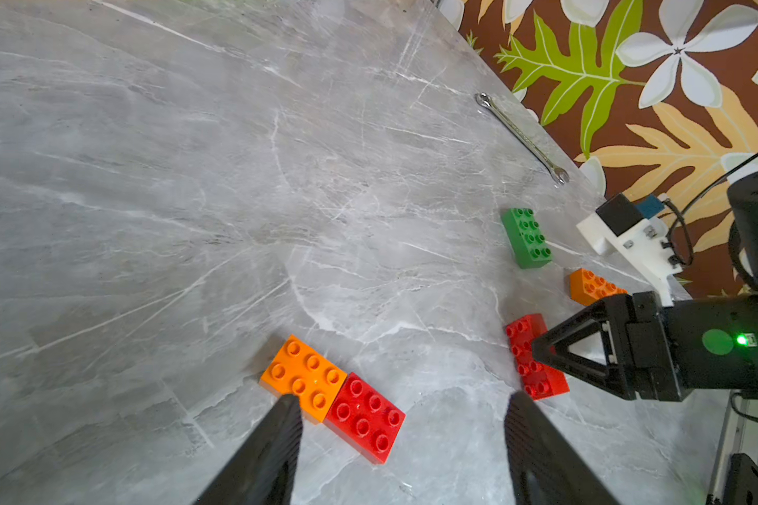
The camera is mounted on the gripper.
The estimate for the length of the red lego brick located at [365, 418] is 48 mm.
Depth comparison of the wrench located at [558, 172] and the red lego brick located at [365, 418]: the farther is the wrench.
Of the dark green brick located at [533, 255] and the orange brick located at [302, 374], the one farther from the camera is the dark green brick.
